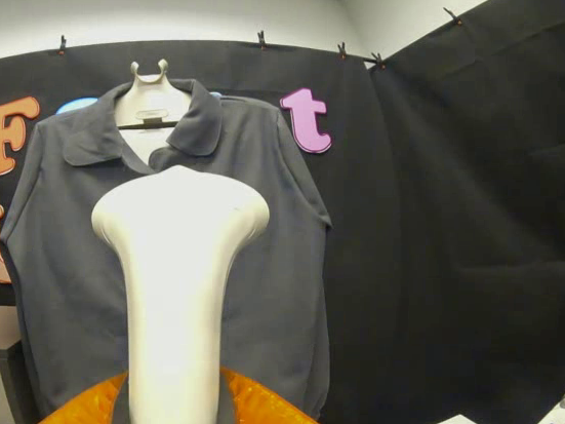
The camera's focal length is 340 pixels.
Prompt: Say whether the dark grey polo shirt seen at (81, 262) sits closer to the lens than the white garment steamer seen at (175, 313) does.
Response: no

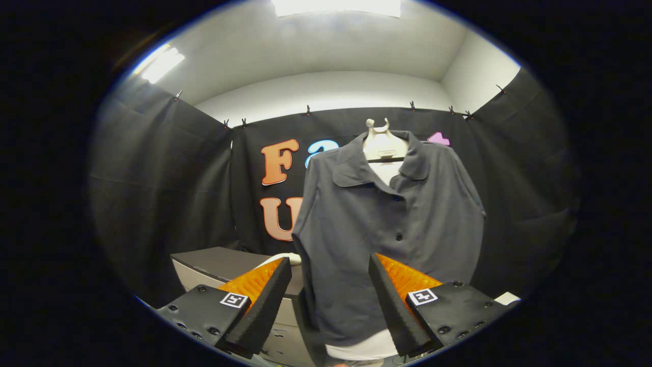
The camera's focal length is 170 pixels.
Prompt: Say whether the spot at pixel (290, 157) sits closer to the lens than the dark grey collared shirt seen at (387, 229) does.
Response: no

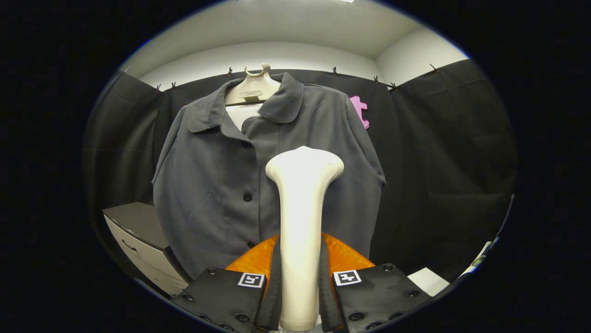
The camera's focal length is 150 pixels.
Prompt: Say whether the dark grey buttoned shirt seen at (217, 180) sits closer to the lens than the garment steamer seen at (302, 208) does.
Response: no

